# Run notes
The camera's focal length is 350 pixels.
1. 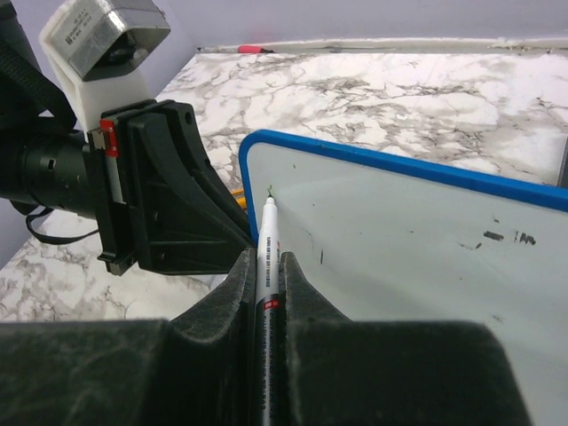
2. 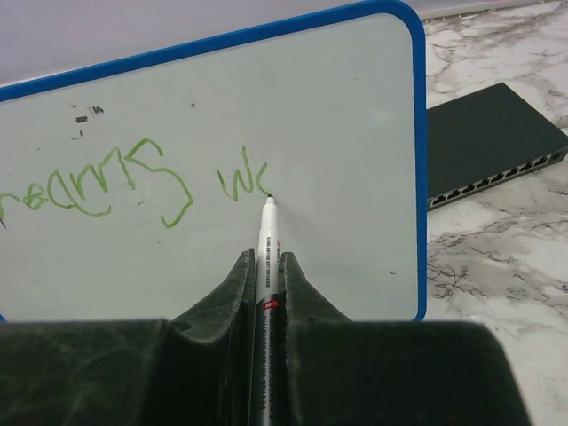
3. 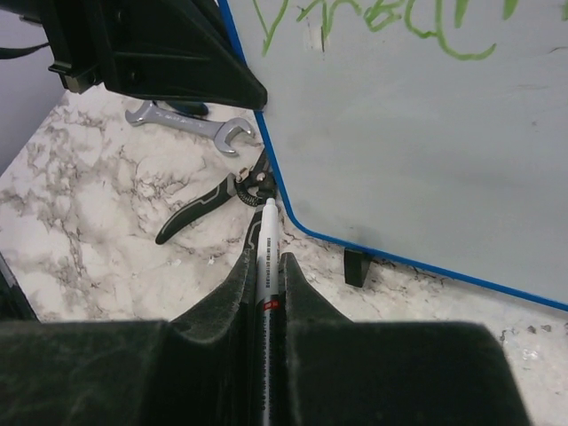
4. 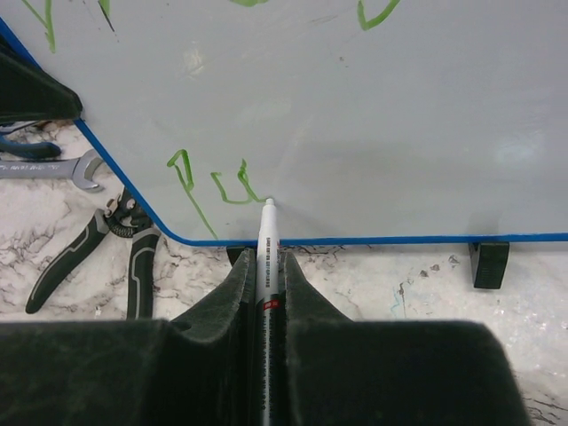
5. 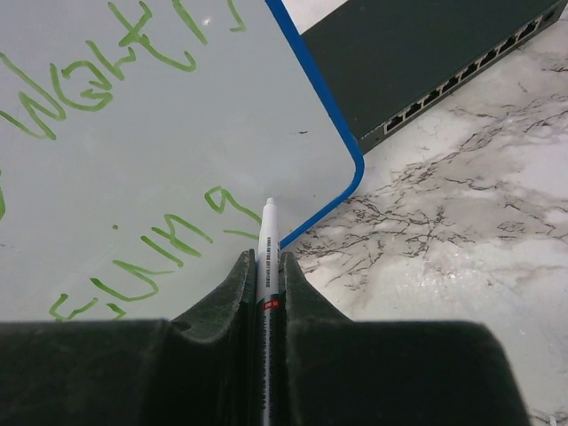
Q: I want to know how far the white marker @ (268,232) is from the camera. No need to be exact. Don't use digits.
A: sixteen centimetres
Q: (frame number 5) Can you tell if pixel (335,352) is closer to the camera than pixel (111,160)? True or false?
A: true
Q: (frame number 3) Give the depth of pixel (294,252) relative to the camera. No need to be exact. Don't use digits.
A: twenty-nine centimetres
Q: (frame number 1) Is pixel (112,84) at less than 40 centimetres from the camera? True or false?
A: true
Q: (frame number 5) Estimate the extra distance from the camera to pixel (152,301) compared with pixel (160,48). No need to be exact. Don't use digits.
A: seven centimetres
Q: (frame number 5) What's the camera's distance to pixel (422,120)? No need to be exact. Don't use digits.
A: twenty-four centimetres
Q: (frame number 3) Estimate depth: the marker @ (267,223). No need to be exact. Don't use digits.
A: seventeen centimetres
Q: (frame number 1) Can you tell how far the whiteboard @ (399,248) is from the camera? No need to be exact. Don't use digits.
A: sixteen centimetres
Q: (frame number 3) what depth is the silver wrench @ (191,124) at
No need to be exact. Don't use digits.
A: forty centimetres
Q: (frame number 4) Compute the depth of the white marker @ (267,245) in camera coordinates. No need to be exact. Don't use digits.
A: fifteen centimetres
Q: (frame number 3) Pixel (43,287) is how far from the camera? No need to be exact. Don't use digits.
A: forty-one centimetres
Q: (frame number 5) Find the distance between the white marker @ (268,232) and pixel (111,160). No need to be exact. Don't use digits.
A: eight centimetres
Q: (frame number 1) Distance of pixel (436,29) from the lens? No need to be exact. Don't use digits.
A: fifty centimetres
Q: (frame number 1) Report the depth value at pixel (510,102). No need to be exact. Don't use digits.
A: thirty-nine centimetres
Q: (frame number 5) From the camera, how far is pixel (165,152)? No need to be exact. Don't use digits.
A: sixteen centimetres
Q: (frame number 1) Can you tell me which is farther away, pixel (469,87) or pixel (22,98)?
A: pixel (469,87)
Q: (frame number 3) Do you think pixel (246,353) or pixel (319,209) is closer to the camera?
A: pixel (246,353)
